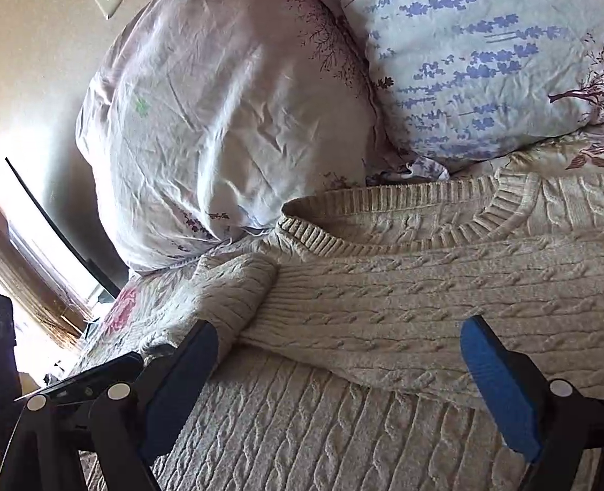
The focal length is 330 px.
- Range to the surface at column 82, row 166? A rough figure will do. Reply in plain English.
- The camera is separated from the surface at column 82, row 166 by 0.70 m.
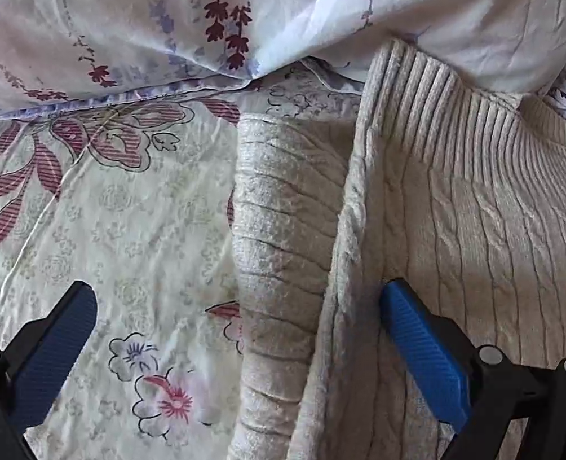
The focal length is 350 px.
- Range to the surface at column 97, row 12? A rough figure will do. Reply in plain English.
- The camera is separated from the surface at column 97, row 12 by 0.09 m.
